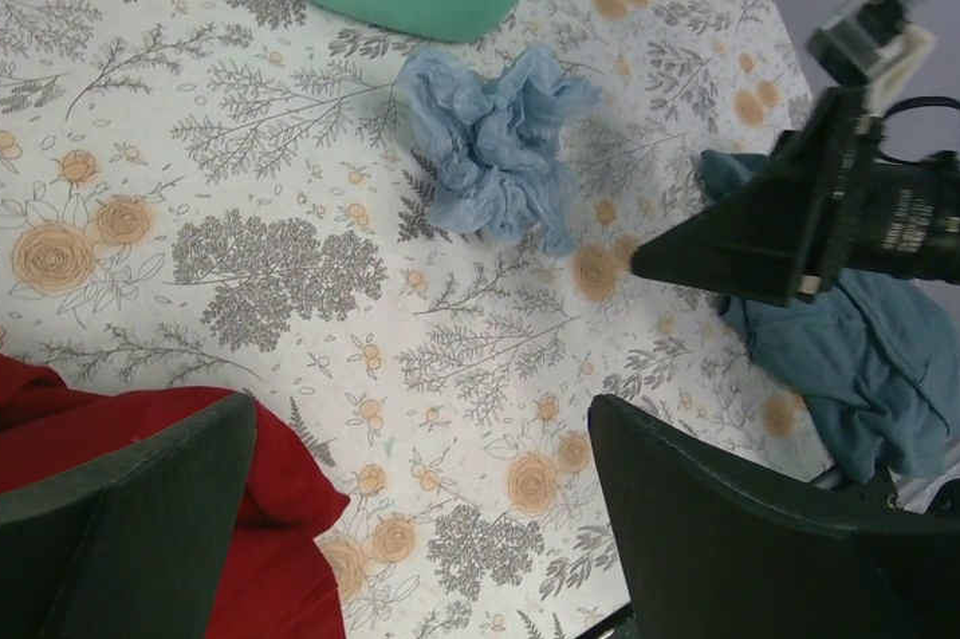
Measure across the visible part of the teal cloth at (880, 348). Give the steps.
Physical size ≈ 15.5 cm
Edges: (809, 407), (935, 304)
Size in the image = √((935 - 809)² + (407 - 304)²) = 163 px
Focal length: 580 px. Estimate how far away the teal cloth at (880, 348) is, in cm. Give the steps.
Distance from the camera = focal length × physical size / size in the image = 580 × 15.5 / 163 = 55.2 cm
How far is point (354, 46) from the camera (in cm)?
40.9
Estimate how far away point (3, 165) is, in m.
0.311
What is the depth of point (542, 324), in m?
0.426
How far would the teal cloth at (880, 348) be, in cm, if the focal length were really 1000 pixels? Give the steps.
Distance from the camera = focal length × physical size / size in the image = 1000 × 15.5 / 163 = 95.1 cm
